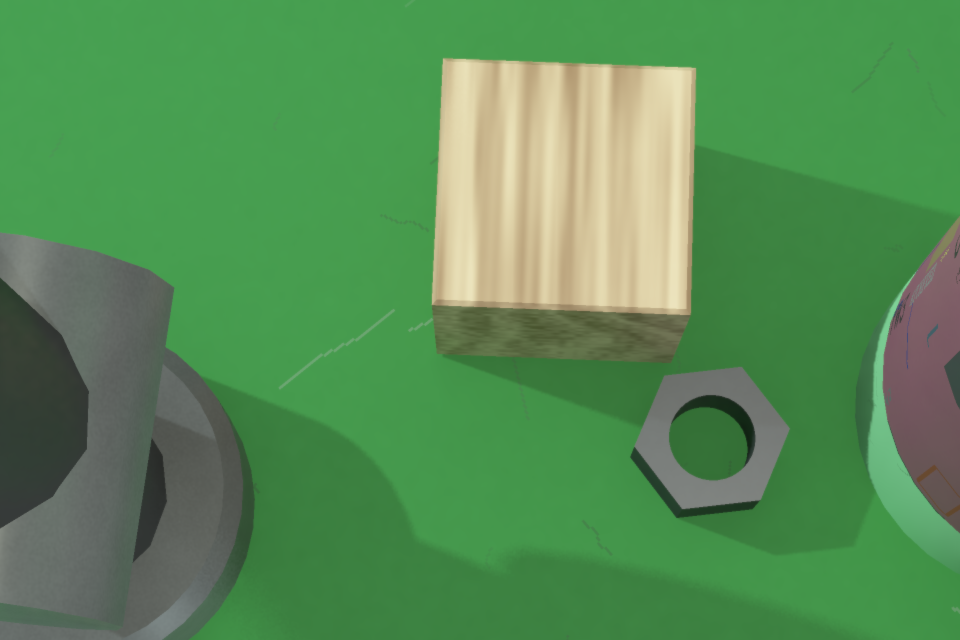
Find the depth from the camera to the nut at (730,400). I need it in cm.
54.3 cm.
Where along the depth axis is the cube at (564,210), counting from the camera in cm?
51.0 cm.
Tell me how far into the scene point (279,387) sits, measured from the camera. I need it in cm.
56.0 cm.
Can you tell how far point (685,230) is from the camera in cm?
50.9 cm.
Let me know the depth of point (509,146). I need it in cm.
51.3 cm.
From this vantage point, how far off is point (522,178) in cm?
51.2 cm.
